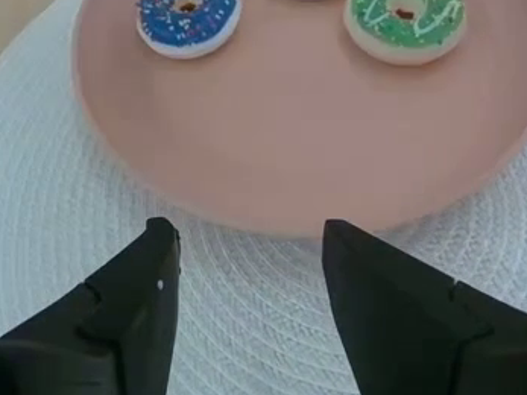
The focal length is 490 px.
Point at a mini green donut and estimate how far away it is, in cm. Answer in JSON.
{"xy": [404, 6], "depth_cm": 21.0}
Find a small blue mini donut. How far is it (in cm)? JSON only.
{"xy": [189, 20], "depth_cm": 22.1}
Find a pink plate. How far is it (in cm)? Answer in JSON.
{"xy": [283, 134], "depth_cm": 20.4}
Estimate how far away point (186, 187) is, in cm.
18.5
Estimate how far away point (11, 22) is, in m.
0.267
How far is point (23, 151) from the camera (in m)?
0.222
